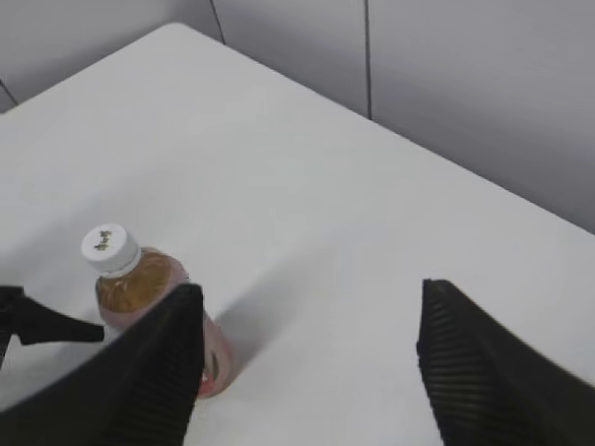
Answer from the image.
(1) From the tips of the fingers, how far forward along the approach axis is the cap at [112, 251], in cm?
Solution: The along-axis distance from the fingertips to the cap at [112, 251] works out to 19.5 centimeters.
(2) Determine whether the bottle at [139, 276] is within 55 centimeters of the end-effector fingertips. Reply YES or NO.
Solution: YES
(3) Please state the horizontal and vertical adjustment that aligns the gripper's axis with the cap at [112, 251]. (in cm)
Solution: Aligning the claw with the cap at [112, 251] in the gripper's own frame takes 13.3 centimeters to the left and 8.7 centimeters down.
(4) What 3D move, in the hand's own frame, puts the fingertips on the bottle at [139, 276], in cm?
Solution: The hand-frame displacement from the fingertips to the bottle at [139, 276] is 12.1 centimeters to the left, 11.2 centimeters down and 20.2 centimeters forward.
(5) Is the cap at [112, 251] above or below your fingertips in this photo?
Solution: In the photo, the cap at [112, 251] is above the fingertips.
